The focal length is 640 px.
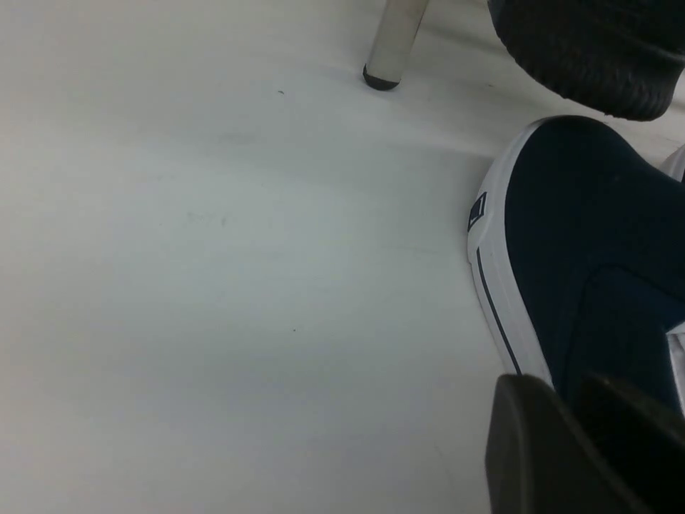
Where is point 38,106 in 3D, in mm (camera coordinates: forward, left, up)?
(298, 143, 71)

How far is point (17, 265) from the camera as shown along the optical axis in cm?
23.9

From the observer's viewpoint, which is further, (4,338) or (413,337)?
(413,337)

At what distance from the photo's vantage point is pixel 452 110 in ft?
1.285

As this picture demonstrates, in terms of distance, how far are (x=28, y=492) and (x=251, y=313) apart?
9.9 cm

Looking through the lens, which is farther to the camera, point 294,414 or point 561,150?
point 561,150

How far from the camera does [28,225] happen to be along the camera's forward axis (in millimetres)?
252

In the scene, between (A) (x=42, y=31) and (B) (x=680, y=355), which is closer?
(B) (x=680, y=355)

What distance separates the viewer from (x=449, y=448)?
238 millimetres

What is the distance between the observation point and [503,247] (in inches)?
11.03

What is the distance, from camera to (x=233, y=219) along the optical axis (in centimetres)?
28.4

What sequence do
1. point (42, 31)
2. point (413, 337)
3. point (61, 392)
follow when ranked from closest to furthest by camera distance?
1. point (61, 392)
2. point (413, 337)
3. point (42, 31)

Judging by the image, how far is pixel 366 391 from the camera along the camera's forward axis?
0.802ft

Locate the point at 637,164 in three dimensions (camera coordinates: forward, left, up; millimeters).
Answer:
(287, -127, 40)

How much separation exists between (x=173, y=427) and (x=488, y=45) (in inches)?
14.02

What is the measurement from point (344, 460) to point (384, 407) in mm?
27

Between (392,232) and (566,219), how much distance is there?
7.7 cm

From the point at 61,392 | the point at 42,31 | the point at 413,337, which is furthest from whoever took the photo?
the point at 42,31

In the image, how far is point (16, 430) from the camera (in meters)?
0.200

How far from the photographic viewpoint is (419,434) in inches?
9.40

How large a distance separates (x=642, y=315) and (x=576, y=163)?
0.291 ft

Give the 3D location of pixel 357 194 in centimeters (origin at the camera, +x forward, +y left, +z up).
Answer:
(31.8, -0.7, 3.1)

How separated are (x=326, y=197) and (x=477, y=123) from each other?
5.04 inches
